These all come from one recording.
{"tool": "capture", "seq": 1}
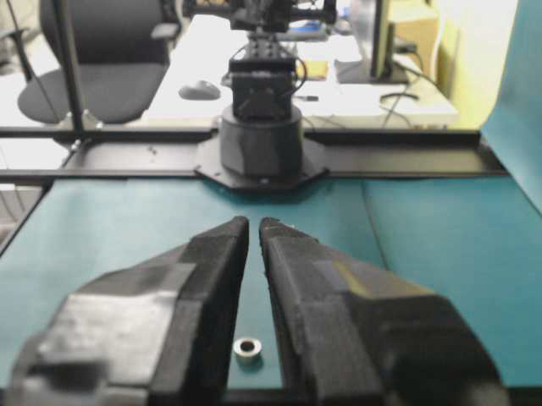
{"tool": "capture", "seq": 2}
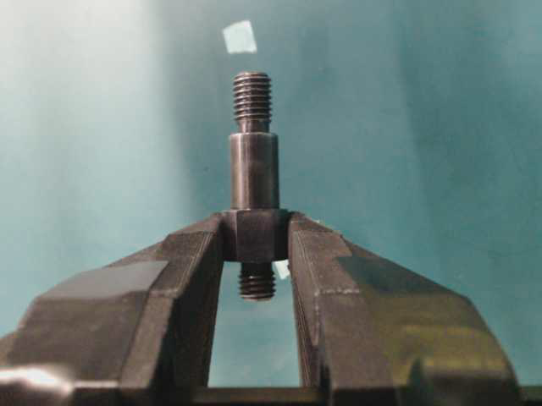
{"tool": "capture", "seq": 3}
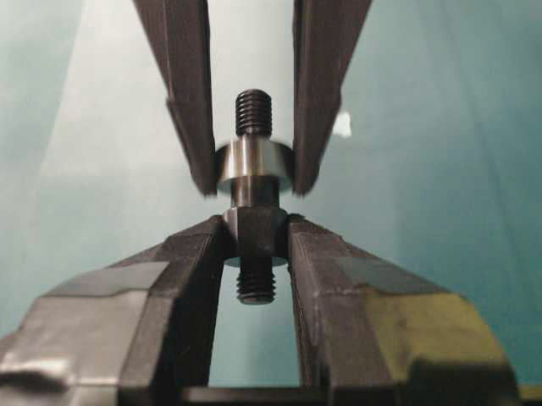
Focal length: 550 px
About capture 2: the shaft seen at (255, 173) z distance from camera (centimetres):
15.6
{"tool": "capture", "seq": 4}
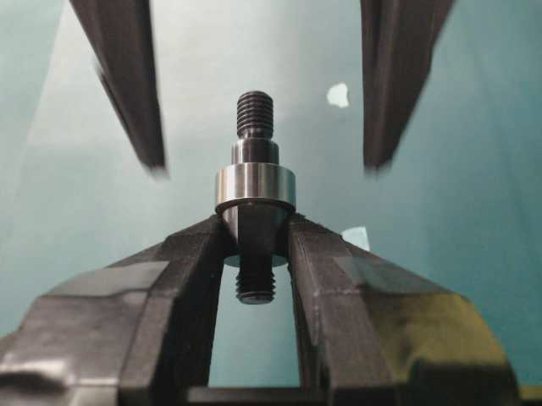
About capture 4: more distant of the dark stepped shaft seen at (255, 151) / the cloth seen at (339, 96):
cloth
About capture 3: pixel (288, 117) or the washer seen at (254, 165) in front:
washer seen at (254, 165)
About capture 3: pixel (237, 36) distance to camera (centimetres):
30.7
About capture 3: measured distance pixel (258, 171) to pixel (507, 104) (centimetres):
14.7
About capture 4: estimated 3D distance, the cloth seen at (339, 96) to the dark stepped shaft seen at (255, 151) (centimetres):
11.2
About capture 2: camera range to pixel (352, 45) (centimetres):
20.5
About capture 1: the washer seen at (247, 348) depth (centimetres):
46.4
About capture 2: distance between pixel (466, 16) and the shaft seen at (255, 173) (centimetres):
11.1
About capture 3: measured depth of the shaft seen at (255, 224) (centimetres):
15.4
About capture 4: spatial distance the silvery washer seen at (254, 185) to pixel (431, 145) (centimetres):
11.8
